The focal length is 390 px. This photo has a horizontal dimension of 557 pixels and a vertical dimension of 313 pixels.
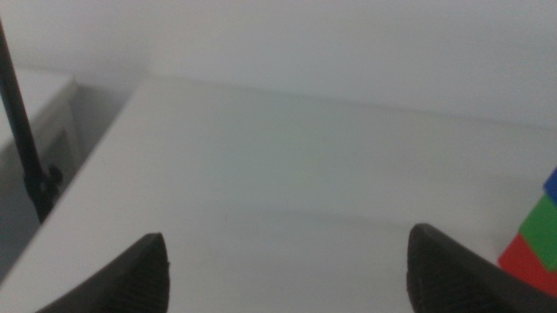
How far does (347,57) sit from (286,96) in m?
0.118

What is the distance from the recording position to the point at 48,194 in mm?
465

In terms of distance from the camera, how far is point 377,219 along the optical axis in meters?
0.456

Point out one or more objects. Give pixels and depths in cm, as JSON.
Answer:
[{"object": "dark thin stand", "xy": [25, 165], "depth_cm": 44.6}]

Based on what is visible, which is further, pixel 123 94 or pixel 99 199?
pixel 123 94

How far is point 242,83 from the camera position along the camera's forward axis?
25.67 inches

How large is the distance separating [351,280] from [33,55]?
0.604 meters

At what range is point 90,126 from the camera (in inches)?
28.23

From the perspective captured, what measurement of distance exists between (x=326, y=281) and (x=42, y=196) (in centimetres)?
34.0

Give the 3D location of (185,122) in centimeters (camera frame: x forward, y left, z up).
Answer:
(57.3, 13.4, 5.0)

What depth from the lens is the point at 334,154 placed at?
21.68 inches

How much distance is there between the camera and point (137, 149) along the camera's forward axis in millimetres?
511

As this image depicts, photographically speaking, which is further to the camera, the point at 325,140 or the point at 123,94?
the point at 123,94

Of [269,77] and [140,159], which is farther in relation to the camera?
[269,77]

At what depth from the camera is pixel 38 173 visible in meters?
0.455

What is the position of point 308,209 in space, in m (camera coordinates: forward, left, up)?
(0.455, -0.035, -0.062)

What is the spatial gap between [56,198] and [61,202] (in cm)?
5.9

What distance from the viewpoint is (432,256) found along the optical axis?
0.335 ft
